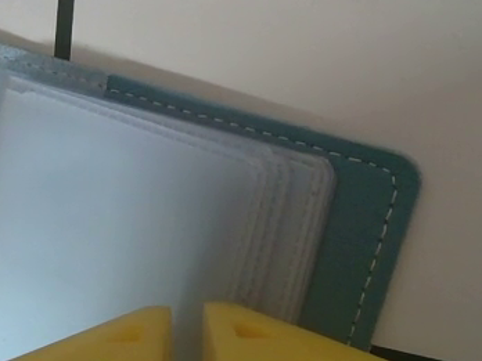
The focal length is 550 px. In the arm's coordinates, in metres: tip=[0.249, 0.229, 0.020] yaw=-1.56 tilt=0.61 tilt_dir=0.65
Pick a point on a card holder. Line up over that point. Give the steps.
Card holder: pixel (99, 195)
Going straight down, the gripper lands at: (193, 329)
Error right in the picture ~ -0.018 m
Error up in the picture ~ 0.023 m
Picture right, in the arm's axes = (cos(yaw), sin(yaw)) = (cos(-1.56), sin(-1.56)) = (0.011, -1.000)
Picture up, in the arm's axes = (-sin(yaw), cos(yaw)) = (1.000, 0.011)
Move = error right * picture right + error up * picture up = -0.018 * (0.011, -1.000) + 0.023 * (1.000, 0.011) = (0.023, 0.018) m
Target = tip + move = (0.249, 0.229) + (0.023, 0.018) = (0.272, 0.247) m
Length of the move = sqrt(0.023**2 + 0.018**2) = 0.029 m
Lined up before the move (within 0.02 m)? 0.029 >= 0.02, so no
